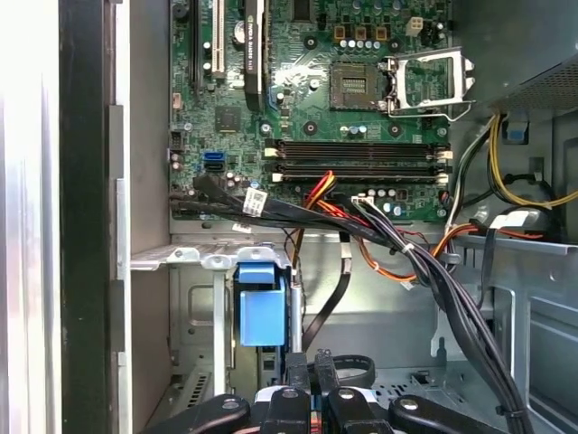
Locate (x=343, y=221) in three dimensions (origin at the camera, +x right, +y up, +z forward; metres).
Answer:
(0.039, -0.001, 0.251)

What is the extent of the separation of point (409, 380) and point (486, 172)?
205 mm

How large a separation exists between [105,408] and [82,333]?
0.110ft

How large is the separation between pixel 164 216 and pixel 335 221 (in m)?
0.143

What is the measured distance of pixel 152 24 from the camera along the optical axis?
10.23 inches

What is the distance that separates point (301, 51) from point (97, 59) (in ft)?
0.662

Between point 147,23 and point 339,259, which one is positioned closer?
point 147,23

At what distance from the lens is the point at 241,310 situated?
0.553ft

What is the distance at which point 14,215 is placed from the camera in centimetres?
14.3

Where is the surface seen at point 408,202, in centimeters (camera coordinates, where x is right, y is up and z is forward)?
(10.8, 1.7, 31.7)

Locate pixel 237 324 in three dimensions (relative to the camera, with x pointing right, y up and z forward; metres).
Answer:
(-0.024, -0.050, 0.175)

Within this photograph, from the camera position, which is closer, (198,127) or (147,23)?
(147,23)

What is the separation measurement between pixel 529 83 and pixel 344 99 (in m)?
0.135

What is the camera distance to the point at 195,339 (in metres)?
0.320

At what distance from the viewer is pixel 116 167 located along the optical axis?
15.5 centimetres

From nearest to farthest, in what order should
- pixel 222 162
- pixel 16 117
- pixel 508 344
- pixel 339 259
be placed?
pixel 16 117, pixel 508 344, pixel 222 162, pixel 339 259

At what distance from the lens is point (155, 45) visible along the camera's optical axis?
0.267 meters

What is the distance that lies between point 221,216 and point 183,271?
0.299 ft

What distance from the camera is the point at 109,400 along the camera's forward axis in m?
0.153

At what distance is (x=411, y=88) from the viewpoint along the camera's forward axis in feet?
1.032

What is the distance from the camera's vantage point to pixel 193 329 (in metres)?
0.320

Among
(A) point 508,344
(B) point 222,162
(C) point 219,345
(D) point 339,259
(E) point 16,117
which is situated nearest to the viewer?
(E) point 16,117

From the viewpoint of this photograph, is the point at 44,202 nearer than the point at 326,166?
Yes
